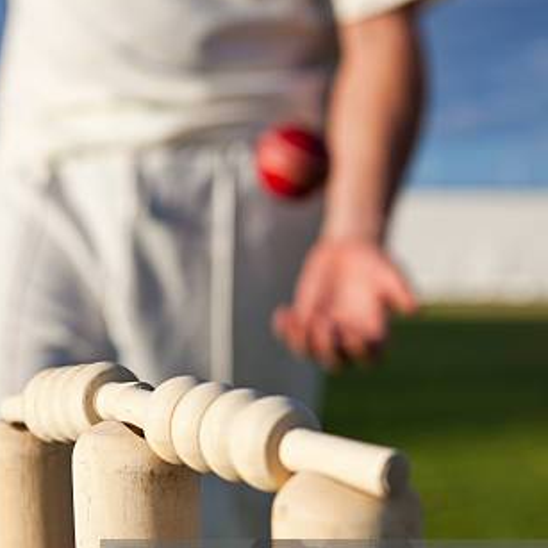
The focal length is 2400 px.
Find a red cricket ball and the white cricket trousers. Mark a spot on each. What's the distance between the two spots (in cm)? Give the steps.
Red cricket ball: pixel (291, 161), depth ≈ 237.4 cm
White cricket trousers: pixel (157, 318), depth ≈ 239.4 cm
Gap in the image plane ≈ 20.3 cm
Depth gap = 239.4 − 237.4 = 2.0 cm
Distance = √(gap in the image plane² + depth gap²) = √(20.3² + 2.0²) = 20.4 cm
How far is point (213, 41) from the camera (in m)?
2.388
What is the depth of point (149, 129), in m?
2.380
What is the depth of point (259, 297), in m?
2.441
